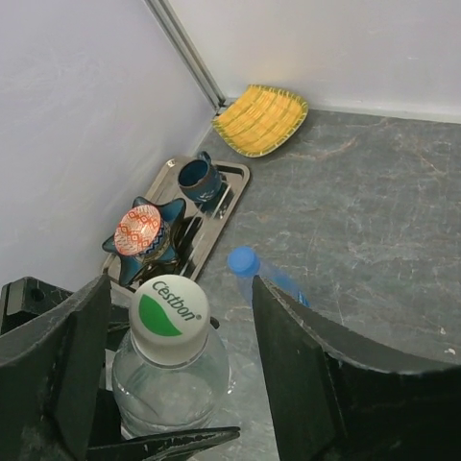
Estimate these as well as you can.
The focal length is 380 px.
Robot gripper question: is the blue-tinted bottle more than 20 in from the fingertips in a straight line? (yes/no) no
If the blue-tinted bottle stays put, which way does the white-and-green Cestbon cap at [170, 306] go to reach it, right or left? right
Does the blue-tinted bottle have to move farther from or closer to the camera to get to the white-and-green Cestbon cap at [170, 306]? closer
